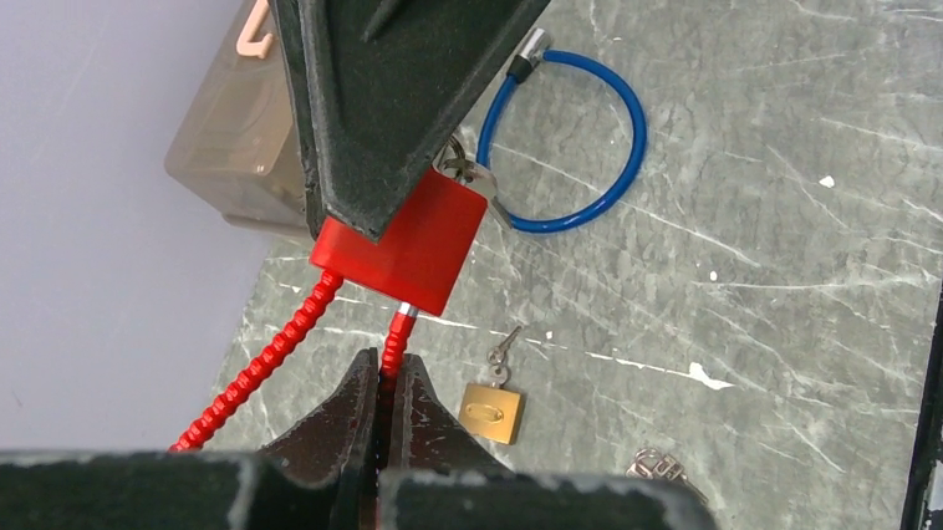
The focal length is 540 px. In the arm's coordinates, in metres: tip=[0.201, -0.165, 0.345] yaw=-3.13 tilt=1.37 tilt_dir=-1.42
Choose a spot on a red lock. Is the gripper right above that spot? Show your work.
Red lock: at (406, 266)
Where the gripper would land: (656, 487)
Offset right in the picture ≈ 0.019 m, after correcting for the viewing angle (in raw pixels, the point is left of the landing spot)
Offset up in the picture ≈ 0.014 m
Picture right, in the arm's axes = (cos(yaw), sin(yaw)) = (cos(-3.13), sin(-3.13)) = (-1.000, -0.012)
Picture up, in the arm's axes = (-sin(yaw), cos(yaw)) = (0.012, -1.000)
Move = offset right × picture right + offset up × picture up = 0.019 × (-1.000, -0.012) + 0.014 × (0.012, -1.000) = (-0.019, -0.014) m
New position = tip + move = (0.201, -0.165) + (-0.019, -0.014) = (0.182, -0.179) m
Distance to move = √((-0.019)² + (-0.014)²) = 0.024 m
Lined up (within 0.02 m)? 0.024 ≥ 0.02, so no
